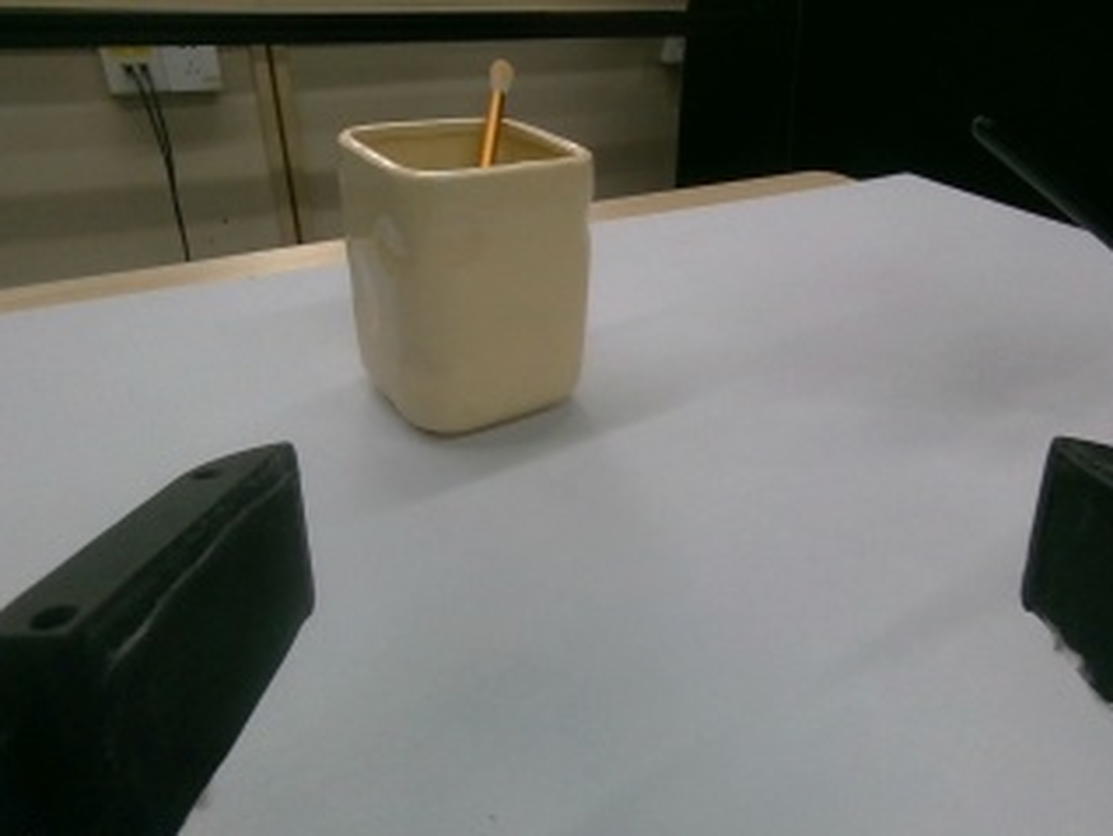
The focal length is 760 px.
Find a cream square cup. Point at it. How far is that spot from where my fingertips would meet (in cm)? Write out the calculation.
Where the fingertips would meet: at (662, 463), depth ≈ 11.2 cm
Cream square cup: at (463, 236), depth ≈ 26.6 cm
Ahead = object depth - fingertip depth = 26.6 - 11.2 = 15.4 cm
Right of the fingertips ≈ -5.5 cm
Down from the fingertips ≈ -7.1 cm
Distance = √(ahead² + right² + down²) = √(15.4² + (-5.5)² + (-7.1)²) = 17.8 cm
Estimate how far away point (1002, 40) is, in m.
1.107
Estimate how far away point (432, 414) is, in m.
0.305
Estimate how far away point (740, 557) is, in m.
0.264
